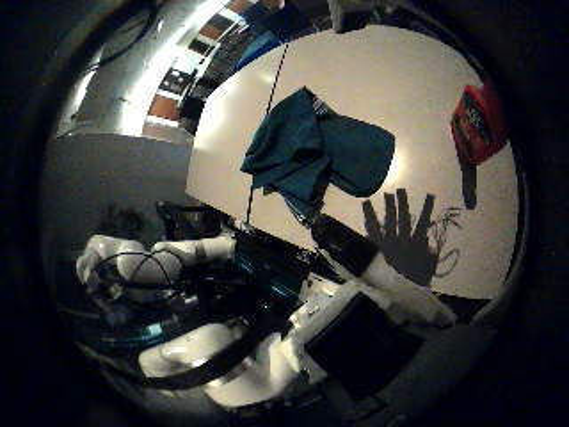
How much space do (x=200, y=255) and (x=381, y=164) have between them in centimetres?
59.5

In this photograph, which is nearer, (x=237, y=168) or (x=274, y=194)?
(x=274, y=194)

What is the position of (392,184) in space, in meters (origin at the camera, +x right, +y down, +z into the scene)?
(0.198, -0.048, 0.201)

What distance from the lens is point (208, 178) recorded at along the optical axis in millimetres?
631

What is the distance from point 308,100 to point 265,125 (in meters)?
0.114

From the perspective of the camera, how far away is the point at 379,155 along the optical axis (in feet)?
0.621

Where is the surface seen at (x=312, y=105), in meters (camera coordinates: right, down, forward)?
(0.060, -0.216, 0.231)

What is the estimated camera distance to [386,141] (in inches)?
7.22

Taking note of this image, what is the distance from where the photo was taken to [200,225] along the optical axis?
2.065 m

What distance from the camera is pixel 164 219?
0.792m

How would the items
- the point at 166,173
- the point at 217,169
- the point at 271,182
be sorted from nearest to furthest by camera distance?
the point at 271,182 → the point at 217,169 → the point at 166,173

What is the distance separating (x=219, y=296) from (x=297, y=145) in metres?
0.639

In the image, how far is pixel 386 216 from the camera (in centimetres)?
20.8

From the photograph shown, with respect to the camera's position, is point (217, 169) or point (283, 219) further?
point (217, 169)

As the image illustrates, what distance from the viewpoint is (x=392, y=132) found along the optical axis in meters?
0.192

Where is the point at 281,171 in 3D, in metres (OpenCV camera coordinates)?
(-0.003, -0.089, 0.303)

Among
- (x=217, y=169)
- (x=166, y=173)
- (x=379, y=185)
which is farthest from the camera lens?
(x=166, y=173)

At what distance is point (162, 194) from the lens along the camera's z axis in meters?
1.590

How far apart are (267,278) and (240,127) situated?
0.583m

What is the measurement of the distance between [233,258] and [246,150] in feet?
1.487

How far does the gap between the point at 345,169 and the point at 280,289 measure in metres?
0.409

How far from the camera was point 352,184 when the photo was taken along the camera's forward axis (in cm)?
22.9

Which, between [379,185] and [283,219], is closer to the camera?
[379,185]
